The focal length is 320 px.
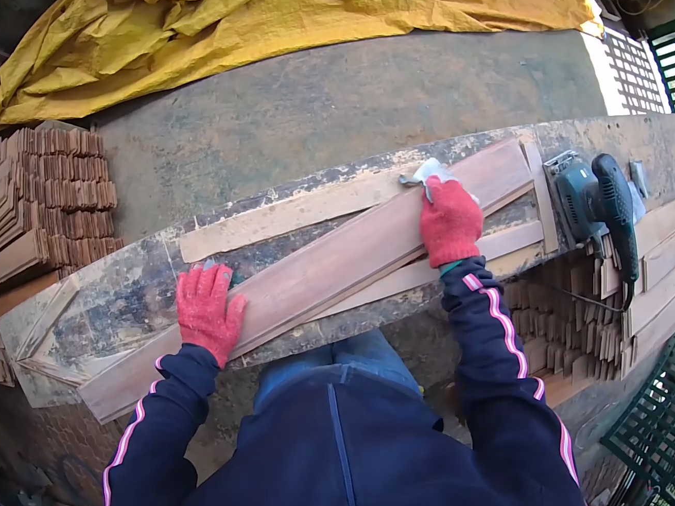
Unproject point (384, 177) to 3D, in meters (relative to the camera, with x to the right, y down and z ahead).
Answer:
(0.072, -0.118, 0.482)

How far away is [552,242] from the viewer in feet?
1.688

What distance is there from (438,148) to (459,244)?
181mm

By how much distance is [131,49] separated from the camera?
91.6 centimetres

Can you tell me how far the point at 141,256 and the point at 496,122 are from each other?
1421 mm

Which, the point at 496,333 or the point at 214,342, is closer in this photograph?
the point at 496,333

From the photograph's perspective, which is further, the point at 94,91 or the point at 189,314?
the point at 94,91

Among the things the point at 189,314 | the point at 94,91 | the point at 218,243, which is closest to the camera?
the point at 189,314

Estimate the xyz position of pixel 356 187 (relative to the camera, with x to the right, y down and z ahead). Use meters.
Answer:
(0.029, -0.100, 0.482)

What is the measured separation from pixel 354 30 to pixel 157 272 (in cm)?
125.0

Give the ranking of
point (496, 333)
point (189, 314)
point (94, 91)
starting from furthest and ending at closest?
1. point (94, 91)
2. point (189, 314)
3. point (496, 333)

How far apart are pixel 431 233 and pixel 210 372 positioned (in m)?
0.372

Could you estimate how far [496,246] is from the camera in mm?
506

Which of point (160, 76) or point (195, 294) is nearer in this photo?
point (195, 294)

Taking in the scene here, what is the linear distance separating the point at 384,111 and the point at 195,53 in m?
0.832

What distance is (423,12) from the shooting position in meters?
1.066

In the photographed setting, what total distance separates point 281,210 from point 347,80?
3.074 feet

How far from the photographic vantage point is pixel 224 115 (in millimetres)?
1136

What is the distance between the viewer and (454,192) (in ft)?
1.380

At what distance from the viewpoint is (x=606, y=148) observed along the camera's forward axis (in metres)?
0.507

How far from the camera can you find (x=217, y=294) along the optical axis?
44.5cm

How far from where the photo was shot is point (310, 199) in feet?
1.570

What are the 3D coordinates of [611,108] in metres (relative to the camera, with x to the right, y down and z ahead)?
(1.628, -0.894, 1.212)
